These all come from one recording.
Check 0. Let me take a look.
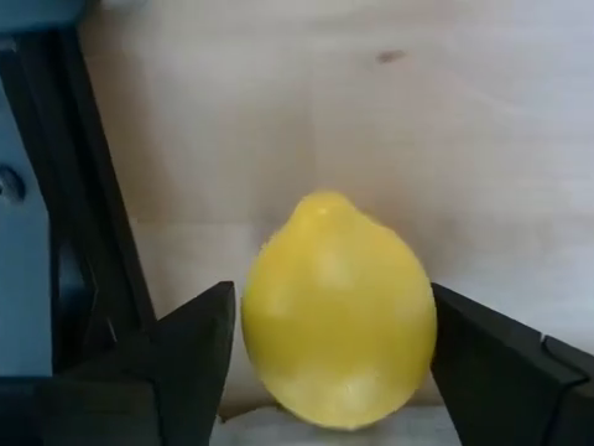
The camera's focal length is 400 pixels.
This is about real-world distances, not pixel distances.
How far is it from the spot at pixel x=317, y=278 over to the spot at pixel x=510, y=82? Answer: Looks like 2.4 inches.
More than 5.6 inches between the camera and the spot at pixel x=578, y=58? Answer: No.
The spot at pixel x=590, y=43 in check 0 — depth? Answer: Around 3.4 inches.
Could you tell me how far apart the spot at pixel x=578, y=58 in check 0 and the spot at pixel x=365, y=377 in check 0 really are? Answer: I'd say 3.2 inches.
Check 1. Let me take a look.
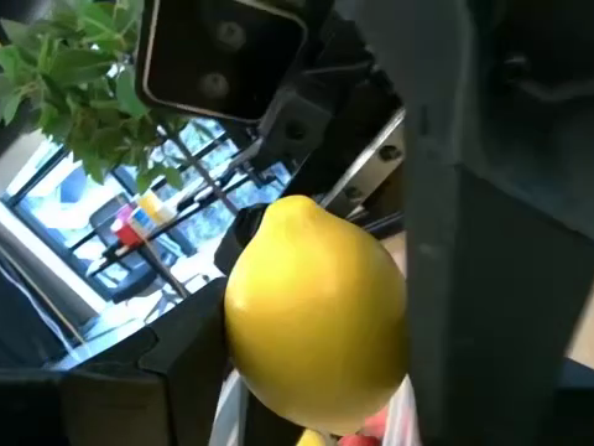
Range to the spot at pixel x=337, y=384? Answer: The depth is 3.4 inches.
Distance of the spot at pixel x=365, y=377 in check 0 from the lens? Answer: The spot at pixel x=365, y=377 in check 0 sits about 3.3 inches away.
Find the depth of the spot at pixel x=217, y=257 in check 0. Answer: It's about 4.8 inches away.
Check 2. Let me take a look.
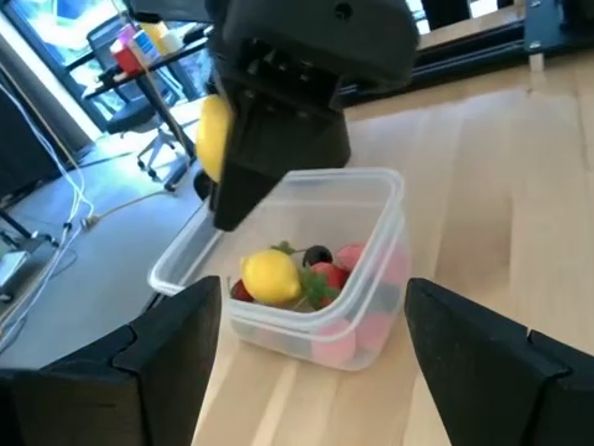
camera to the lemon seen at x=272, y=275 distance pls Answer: It's 10.9 inches away.
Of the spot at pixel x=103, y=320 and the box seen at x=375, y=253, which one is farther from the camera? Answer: The spot at pixel x=103, y=320, it's more distant.
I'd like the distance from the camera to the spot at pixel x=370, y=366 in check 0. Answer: Depth: 3.2 inches.
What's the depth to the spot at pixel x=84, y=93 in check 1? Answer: The camera is 12.8 inches from the spot at pixel x=84, y=93 in check 1.
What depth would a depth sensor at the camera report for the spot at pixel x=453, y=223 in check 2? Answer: It's roughly 12.8 inches from the lens.
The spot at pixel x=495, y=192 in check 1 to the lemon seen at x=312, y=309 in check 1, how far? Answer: Just about 1.7 inches.
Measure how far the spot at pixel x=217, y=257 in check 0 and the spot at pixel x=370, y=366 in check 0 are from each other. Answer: I get 2.3 inches.
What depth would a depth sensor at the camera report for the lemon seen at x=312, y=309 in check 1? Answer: It's about 3.4 inches away.
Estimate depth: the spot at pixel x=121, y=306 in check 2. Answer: Close to 77.4 inches.
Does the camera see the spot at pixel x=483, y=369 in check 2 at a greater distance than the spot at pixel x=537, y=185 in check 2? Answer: No.
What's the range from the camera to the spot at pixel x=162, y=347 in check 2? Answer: Looks like 2.6 inches.
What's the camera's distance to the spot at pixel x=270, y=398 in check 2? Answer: Depth: 11.0 inches.
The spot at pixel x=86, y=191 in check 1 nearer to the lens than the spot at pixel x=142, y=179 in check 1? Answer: No.
